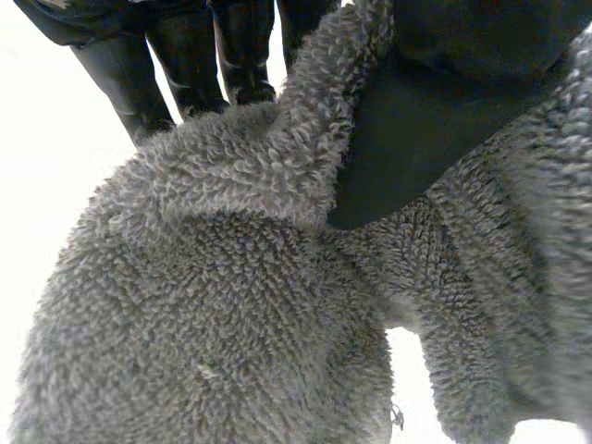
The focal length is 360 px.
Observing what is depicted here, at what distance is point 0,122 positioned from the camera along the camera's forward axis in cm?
53.7

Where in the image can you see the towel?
[231,324]
